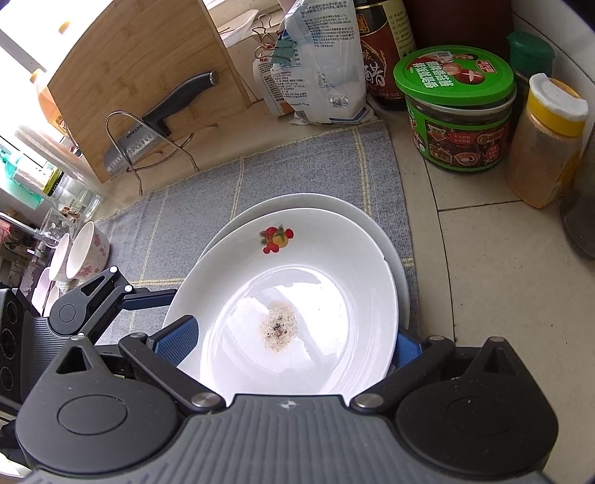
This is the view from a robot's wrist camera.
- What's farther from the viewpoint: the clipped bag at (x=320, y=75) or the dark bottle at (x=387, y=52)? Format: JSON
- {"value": "clipped bag"}
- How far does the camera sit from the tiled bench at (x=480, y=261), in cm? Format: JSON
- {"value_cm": 16.6}
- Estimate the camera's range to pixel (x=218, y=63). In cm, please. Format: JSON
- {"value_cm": 25.2}
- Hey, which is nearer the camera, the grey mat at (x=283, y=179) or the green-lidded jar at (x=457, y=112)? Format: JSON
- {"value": "green-lidded jar"}
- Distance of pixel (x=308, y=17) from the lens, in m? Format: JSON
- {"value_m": 0.177}
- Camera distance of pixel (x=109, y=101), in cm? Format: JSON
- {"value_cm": 30.6}
